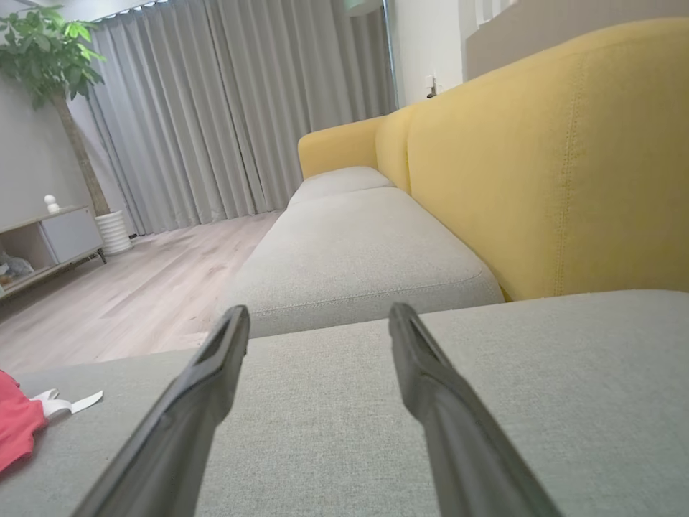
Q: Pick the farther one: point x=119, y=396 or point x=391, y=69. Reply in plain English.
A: The farther one is point x=391, y=69.
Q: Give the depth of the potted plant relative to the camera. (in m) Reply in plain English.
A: Close to 2.53 meters.
